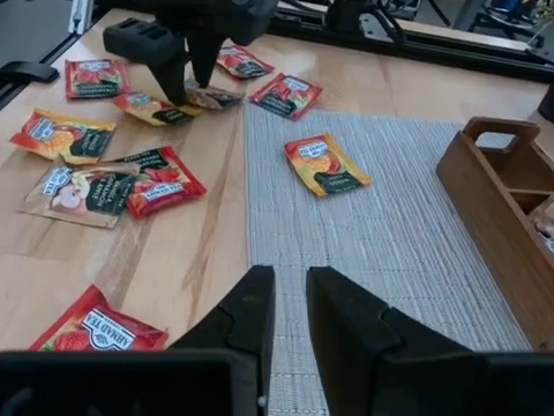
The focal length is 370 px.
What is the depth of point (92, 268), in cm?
25.7
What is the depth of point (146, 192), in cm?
30.4
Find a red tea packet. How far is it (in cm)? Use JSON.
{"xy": [289, 96], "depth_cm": 43.9}
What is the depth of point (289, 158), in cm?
35.8
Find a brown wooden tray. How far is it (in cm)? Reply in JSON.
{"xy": [547, 305], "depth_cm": 24.7}
